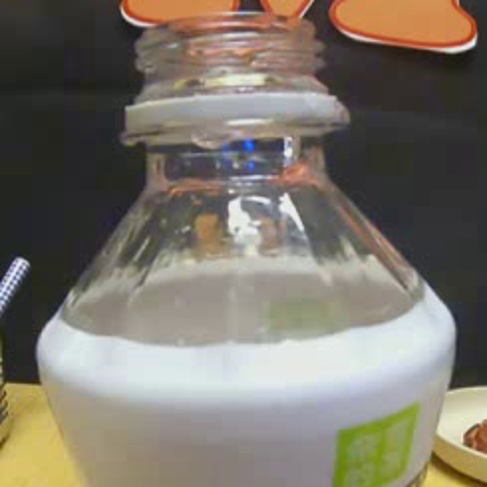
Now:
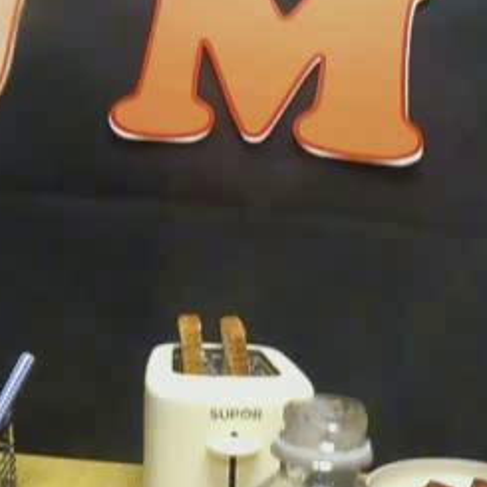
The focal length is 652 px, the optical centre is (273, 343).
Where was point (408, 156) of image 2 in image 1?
[461, 43]
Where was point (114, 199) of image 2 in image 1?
[128, 96]
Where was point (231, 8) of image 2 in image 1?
out of view
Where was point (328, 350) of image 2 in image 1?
hidden
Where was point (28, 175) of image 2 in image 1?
[33, 76]
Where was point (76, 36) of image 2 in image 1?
out of view
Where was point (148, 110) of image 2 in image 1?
out of view
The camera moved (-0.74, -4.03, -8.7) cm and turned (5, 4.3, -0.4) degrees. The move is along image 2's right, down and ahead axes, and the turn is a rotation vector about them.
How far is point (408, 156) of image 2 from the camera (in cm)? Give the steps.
In image 1: (461, 43)
Lens distortion: too large to triangulate
Depth by eye ≈ 64.7 cm
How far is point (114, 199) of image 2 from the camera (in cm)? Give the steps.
In image 1: (128, 96)
Lens distortion: too large to triangulate
Depth by eye ≈ 62.7 cm
